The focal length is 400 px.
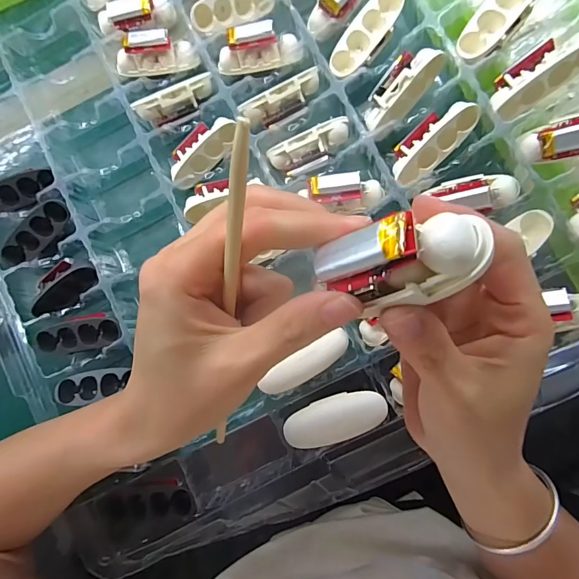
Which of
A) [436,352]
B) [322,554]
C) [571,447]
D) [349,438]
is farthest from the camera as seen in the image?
[571,447]

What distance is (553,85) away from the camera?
24.9cm

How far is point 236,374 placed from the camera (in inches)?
5.47

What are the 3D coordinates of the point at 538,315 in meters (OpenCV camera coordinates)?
(0.091, 0.010, 0.146)

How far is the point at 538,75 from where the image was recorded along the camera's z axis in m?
0.24

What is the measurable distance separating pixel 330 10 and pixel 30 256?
28.7cm

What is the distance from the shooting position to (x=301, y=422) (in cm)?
26.0

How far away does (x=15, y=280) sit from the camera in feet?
0.99

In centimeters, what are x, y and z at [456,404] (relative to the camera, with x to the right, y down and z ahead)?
(6.2, 4.3, 14.9)

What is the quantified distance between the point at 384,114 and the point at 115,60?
0.22 m

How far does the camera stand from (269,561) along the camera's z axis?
28.1 centimetres

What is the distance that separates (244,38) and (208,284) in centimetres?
24.0

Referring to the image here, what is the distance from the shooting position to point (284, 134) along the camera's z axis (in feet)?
0.98

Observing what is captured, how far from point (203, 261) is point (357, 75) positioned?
215 mm

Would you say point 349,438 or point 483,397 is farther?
point 349,438

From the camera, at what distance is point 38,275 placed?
309 mm

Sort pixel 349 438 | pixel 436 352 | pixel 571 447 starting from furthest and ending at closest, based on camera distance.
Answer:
pixel 571 447 > pixel 349 438 > pixel 436 352

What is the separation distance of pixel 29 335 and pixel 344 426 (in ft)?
0.77

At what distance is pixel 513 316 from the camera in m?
0.15

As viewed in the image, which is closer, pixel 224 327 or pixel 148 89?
pixel 224 327

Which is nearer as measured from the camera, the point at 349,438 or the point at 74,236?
the point at 349,438

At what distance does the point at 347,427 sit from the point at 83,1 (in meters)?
0.39

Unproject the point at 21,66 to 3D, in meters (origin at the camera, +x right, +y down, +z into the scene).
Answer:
(-0.230, -0.191, 0.343)
